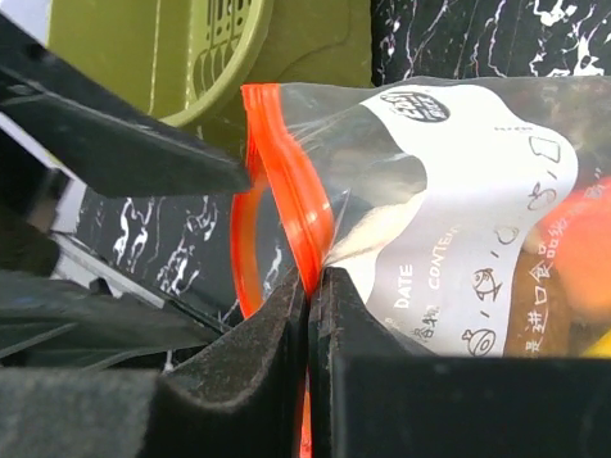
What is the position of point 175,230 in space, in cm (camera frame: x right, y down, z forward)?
(-14.2, 0.1, 62.3)

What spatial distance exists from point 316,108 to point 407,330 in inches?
2.81

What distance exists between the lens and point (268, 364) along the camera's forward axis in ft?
0.273

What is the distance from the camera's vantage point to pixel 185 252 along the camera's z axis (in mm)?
606

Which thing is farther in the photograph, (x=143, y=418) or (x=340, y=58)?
(x=340, y=58)

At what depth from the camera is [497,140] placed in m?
0.180

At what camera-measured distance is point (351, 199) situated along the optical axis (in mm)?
152

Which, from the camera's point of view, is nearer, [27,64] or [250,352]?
[250,352]

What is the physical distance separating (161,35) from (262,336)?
0.562 m

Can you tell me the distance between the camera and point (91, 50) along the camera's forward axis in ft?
1.747

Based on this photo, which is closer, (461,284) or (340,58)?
(461,284)

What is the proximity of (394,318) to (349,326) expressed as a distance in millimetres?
56

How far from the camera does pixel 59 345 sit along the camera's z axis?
18.0 centimetres

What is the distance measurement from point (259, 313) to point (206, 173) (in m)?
0.097

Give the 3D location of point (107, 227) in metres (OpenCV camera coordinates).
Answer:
(-0.248, -0.002, 0.717)

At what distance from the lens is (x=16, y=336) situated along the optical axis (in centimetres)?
17.2

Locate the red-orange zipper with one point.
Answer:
(286, 175)

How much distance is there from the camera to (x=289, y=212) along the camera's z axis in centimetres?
13.0

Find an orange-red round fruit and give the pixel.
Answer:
(600, 239)
